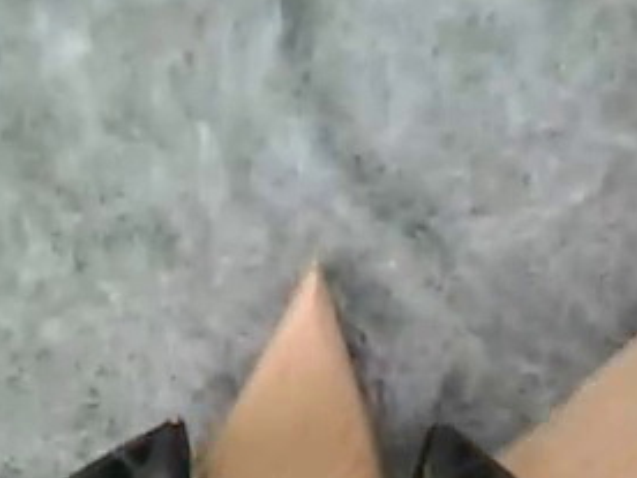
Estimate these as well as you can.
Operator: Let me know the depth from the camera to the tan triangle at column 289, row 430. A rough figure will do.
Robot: 12 centimetres.
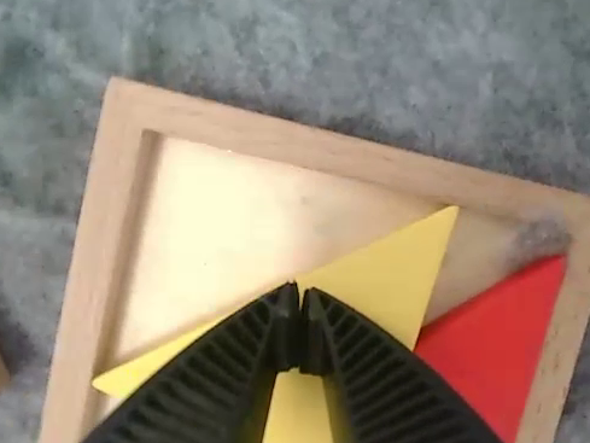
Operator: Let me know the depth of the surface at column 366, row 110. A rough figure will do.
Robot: 13 centimetres.
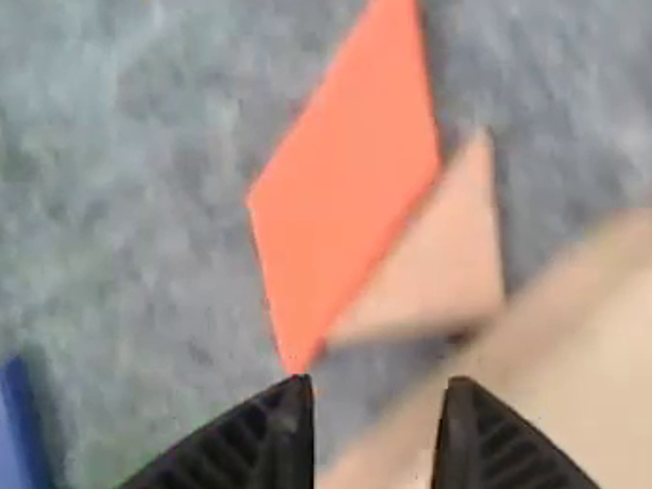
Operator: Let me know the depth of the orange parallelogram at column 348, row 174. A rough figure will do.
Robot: 16 centimetres.
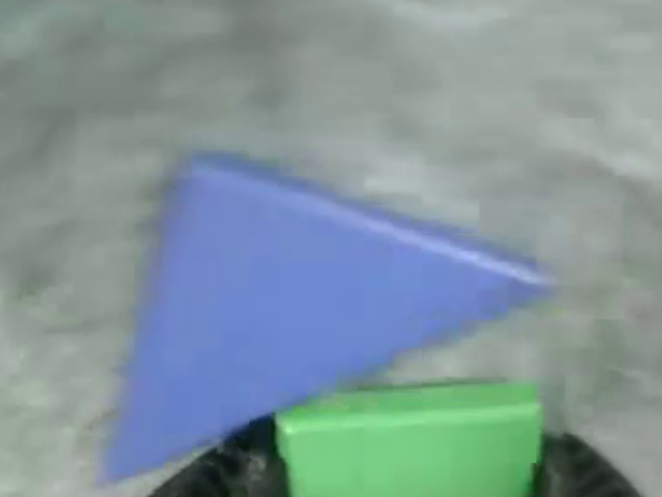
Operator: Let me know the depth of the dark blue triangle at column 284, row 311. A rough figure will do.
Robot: 10 centimetres.
